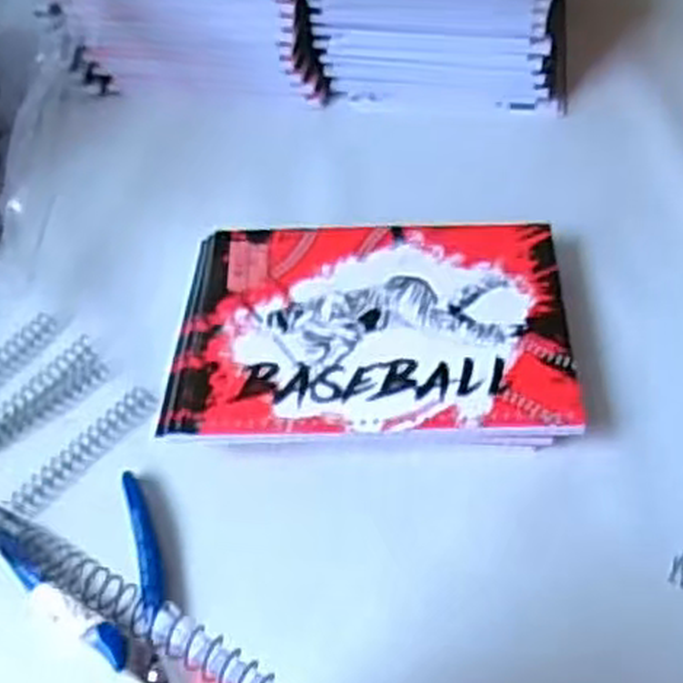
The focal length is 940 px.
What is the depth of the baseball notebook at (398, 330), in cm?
51.8
